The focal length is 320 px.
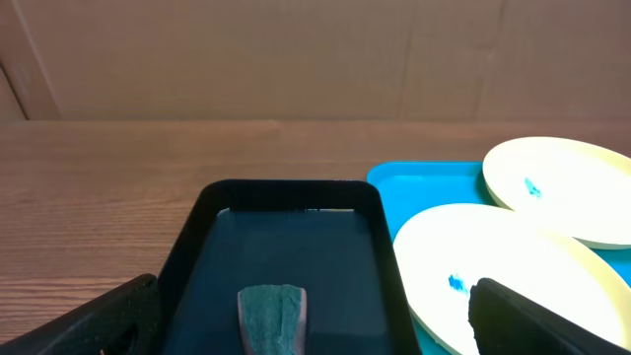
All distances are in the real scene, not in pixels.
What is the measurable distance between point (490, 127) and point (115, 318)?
63.1 cm

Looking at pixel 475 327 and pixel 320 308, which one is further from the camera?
pixel 320 308

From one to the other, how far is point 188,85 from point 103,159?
199mm

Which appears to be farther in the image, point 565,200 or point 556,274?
point 565,200

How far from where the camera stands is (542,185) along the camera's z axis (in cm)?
39.6

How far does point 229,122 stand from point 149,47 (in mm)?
183

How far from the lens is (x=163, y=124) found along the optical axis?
0.588m

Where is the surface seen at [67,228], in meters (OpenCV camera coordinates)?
(-0.275, 0.055, 0.349)

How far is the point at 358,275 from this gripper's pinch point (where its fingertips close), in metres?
0.209

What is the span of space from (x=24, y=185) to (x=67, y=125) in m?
0.206

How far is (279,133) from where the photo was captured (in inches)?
21.74

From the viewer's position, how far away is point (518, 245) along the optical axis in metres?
0.315

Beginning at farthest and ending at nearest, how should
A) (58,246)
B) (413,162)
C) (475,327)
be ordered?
(413,162)
(58,246)
(475,327)

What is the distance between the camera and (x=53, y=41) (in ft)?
1.802

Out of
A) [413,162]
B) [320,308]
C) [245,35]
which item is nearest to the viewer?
[320,308]

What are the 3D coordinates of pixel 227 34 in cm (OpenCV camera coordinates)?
(-15.2, -24.4, 53.9)

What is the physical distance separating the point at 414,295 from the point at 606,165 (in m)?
0.330

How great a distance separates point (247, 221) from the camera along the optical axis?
1.165ft

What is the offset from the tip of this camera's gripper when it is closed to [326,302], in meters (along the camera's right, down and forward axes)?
(0.009, 0.071, 0.175)

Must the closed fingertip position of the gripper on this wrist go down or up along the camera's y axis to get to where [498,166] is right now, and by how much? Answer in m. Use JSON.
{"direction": "up", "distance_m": 0.049}

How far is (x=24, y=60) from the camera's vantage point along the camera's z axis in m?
0.567

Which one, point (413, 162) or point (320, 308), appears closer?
point (320, 308)

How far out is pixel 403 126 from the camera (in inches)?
22.88

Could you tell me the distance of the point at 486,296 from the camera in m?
0.088

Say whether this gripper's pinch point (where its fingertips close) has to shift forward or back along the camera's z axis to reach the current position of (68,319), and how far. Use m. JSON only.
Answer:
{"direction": "back", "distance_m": 0.030}

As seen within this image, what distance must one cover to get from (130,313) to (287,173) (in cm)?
37.1

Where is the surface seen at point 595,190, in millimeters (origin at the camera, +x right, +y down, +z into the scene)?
(339, 15, 385)
